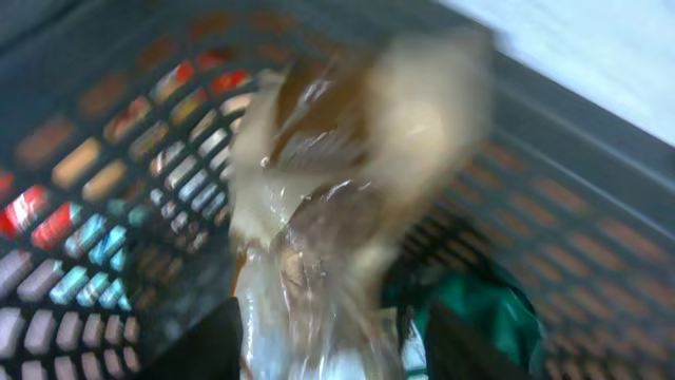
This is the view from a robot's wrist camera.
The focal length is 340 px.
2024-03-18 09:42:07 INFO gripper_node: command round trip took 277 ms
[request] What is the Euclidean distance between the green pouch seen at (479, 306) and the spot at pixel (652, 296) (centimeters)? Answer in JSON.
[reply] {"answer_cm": 9}
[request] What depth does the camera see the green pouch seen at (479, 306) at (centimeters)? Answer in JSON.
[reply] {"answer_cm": 20}
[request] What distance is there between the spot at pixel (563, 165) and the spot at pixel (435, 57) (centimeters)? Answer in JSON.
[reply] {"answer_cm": 7}
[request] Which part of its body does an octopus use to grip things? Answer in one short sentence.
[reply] An octopus grips things with the suckers on its arms.
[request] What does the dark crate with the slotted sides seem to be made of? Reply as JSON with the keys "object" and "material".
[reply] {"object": "crate", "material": "plastic"}
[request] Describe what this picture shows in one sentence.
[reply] A blurry close-up looks into a dark crate with slotted sides, where a shiny, crumpled pale and brown package stands near the dark tips of a gripper, with something green beside it.
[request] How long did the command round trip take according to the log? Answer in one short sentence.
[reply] The command round trip took 277 ms.
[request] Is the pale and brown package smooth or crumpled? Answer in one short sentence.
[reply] It is crumpled.
